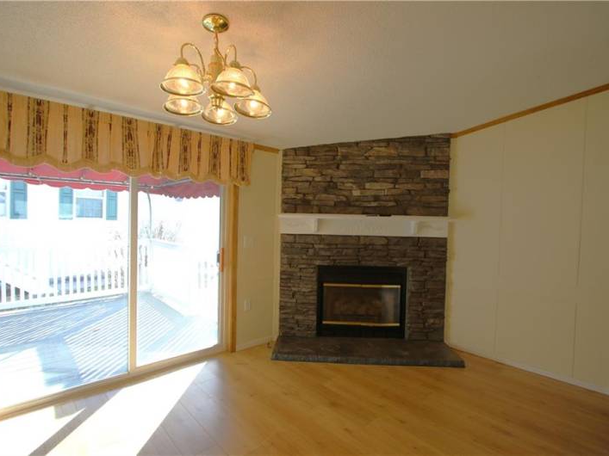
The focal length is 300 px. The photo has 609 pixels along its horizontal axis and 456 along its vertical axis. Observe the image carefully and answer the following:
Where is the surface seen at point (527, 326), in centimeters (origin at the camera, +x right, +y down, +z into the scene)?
(214, 95, 290)

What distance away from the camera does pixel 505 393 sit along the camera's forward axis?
2.52m

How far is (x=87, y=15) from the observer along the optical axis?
136cm

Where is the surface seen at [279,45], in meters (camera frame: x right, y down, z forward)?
(-0.13, -0.96, 1.59)

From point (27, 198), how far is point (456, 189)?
13.2 ft

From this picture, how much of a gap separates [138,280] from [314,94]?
2240 mm

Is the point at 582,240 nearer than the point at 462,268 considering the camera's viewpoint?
Yes

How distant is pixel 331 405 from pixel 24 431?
6.91ft

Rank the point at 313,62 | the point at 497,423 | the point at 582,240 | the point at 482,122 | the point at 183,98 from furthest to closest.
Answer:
the point at 482,122 > the point at 582,240 > the point at 497,423 > the point at 313,62 > the point at 183,98

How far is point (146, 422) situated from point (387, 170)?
126 inches

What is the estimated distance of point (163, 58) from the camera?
1712 mm

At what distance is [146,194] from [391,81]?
2285mm

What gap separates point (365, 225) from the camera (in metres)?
3.50

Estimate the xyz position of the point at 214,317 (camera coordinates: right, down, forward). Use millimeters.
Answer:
(-1008, 992, 3354)

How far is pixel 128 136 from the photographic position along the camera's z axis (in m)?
2.49

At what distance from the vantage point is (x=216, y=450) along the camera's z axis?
1863 millimetres

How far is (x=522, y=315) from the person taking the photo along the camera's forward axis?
2.93 metres

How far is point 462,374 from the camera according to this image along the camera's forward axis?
9.35 ft

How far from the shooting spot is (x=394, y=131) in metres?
3.15

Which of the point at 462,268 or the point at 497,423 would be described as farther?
the point at 462,268

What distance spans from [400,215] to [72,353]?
3.53 meters

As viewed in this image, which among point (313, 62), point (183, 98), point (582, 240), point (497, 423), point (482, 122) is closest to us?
point (183, 98)
